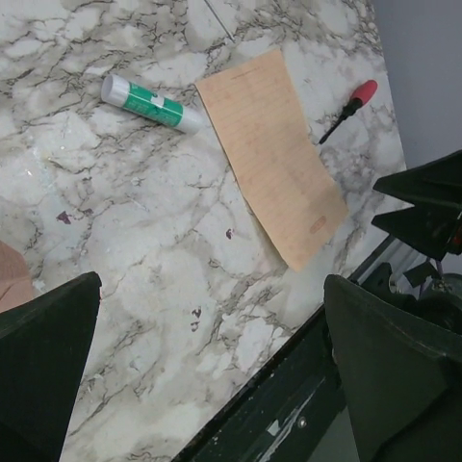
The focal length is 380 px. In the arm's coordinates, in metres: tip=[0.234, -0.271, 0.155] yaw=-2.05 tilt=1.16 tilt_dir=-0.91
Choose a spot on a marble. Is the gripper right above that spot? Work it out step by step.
Marble: at (89, 187)
Where the gripper would land: (69, 281)
Gap right in the picture: about 0.010 m
Gap up in the picture: about 0.066 m
Picture right, in the arm's axes = (cos(yaw), sin(yaw)) = (cos(-2.05), sin(-2.05)) = (-0.461, -0.887)
Picture up, in the arm's axes = (-sin(yaw), cos(yaw)) = (0.887, -0.461)
Move = gap right * picture right + gap up * picture up = 0.010 * (-0.461, -0.887) + 0.066 * (0.887, -0.461) = (0.054, -0.039) m
Target = tip + move = (0.234, -0.271) + (0.054, -0.039) = (0.288, -0.310) m
Length of the move = sqrt(0.054^2 + (-0.039)^2) = 0.067 m
Lined up (within 0.02 m)? 0.067 >= 0.02, so no
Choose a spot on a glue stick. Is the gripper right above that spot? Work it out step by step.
Glue stick: at (119, 91)
Where the gripper would land: (69, 281)
Gap right in the picture: about 0.019 m
Gap up in the picture: about 0.132 m
Picture right, in the arm's axes = (cos(yaw), sin(yaw)) = (cos(-2.05), sin(-2.05)) = (-0.461, -0.887)
Picture up, in the arm's axes = (-sin(yaw), cos(yaw)) = (0.887, -0.461)
Move = gap right * picture right + gap up * picture up = 0.019 * (-0.461, -0.887) + 0.132 * (0.887, -0.461) = (0.108, -0.078) m
Target = tip + move = (0.234, -0.271) + (0.108, -0.078) = (0.342, -0.349) m
Length of the move = sqrt(0.108^2 + (-0.078)^2) = 0.133 m
Lined up (within 0.02 m)? 0.133 >= 0.02, so no
